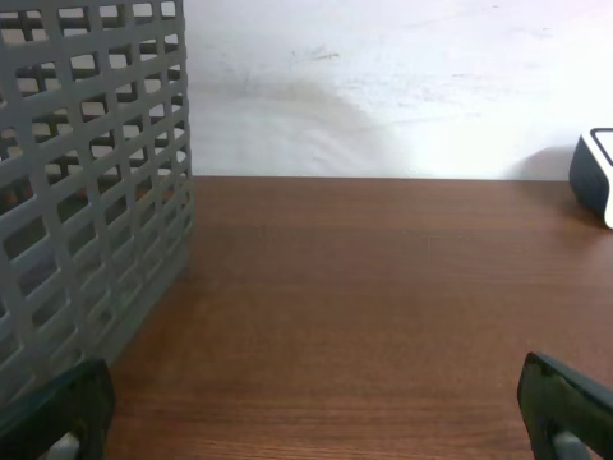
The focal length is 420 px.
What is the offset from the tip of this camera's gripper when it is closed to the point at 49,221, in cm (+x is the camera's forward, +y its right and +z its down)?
(12.3, -13.5, -3.8)

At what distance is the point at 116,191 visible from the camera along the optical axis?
0.274 metres

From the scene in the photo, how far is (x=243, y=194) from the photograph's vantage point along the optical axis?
0.588 metres

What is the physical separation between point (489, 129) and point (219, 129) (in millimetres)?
390

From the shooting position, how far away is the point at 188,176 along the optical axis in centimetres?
39.4

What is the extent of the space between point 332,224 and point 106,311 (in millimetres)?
283

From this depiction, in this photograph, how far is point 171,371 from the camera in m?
0.318

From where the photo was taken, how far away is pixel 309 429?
27.1cm

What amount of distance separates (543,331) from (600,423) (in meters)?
0.312

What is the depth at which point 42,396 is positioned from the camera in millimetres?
74

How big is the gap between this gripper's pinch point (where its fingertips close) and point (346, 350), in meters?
0.244

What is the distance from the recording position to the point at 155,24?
295mm

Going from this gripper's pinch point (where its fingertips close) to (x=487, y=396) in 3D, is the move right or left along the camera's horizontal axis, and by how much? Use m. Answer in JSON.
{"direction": "right", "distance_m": 0.125}

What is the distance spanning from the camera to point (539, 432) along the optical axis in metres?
0.086

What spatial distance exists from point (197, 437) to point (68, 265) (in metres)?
0.135

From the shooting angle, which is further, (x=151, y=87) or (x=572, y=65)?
(x=572, y=65)

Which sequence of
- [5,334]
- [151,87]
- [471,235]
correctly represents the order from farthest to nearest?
[471,235], [151,87], [5,334]

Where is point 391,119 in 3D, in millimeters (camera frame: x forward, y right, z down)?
(584, 120, -156)

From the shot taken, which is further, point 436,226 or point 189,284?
point 436,226

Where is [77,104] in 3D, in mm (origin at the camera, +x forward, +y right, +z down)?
(227, -124, -68)

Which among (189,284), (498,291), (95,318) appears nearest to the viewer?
(95,318)

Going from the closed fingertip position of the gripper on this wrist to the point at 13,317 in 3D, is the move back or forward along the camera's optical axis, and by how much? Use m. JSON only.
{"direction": "forward", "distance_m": 0.109}

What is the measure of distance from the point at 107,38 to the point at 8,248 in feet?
0.426

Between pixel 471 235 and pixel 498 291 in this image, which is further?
pixel 471 235

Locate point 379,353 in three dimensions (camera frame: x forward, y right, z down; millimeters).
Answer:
(325, 58, 97)

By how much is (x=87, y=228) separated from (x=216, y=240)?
0.226m

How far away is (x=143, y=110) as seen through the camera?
0.294m
